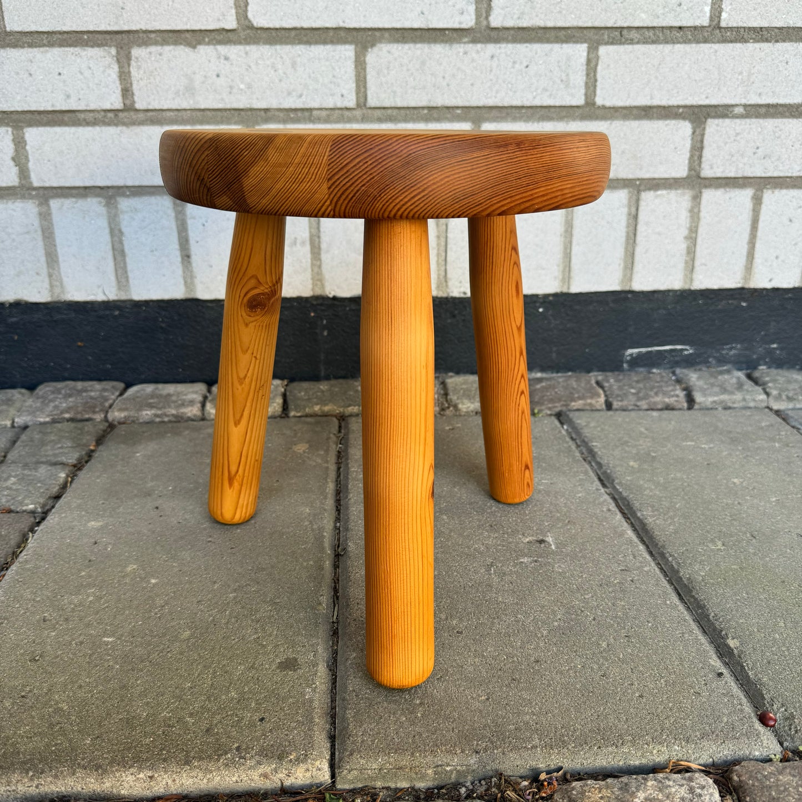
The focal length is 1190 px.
Input: How long is the stool leg near <398, 450> physically? Roughly is fine. Tell me briefly.
Output: Maybe 33 cm.
Input: How long is the round stool seat near <383, 170> physically? Roughly is fine. Tell me briefly.
Output: Maybe 30 cm.
Input: How long is the brick near <245, 77> physically? Roughly is fine. Tell me briefly.
Output: Maybe 25 cm.
Input: Can you tell whether the stool leg near <398, 450> is broader than 3 cm?
Output: Yes
Input: How far from the camera would you say the stool leg near <398, 450> is? Roughly is fine. Tell me briefly.
Output: I'd say 84 cm.
Input: Compute the depth of the brick near <245, 77> in camera coordinates. Roughly is fine. Tell me briefly.
Output: Somewhere near 133 cm.
